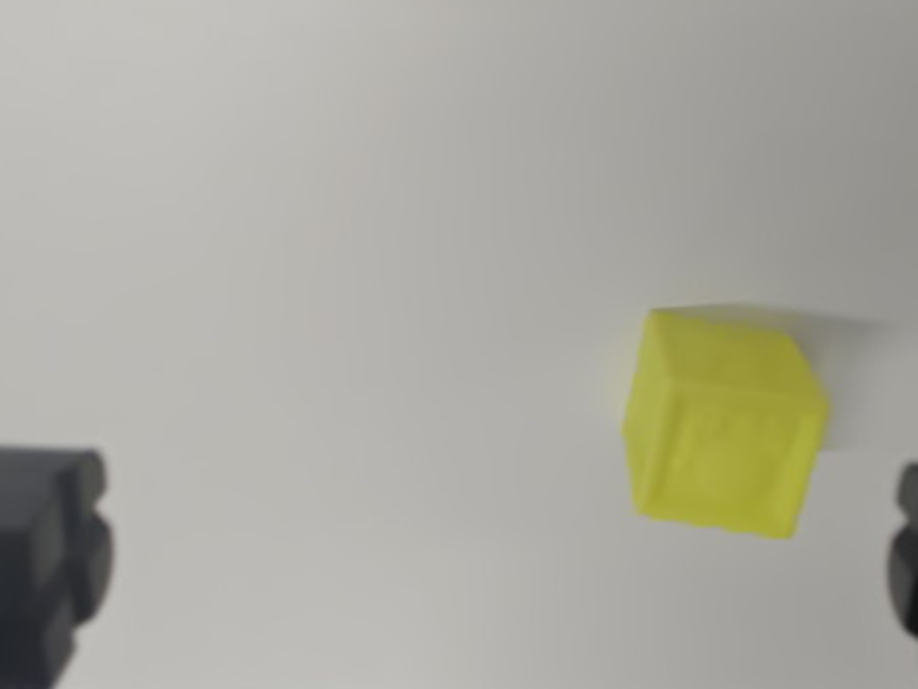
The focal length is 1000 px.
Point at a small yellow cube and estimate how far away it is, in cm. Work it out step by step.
Location: (727, 422)
Edges: (703, 525), (745, 322)
Size in the image = √((745 - 703)² + (525 - 322)²) = 207 px
Actual size ≈ 7.6 cm
Distance = focal length × actual size / size in the image = 1000 × 7.6 / 207 = 36.7 cm
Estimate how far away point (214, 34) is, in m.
0.34
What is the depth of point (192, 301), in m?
0.38
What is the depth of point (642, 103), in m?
0.35
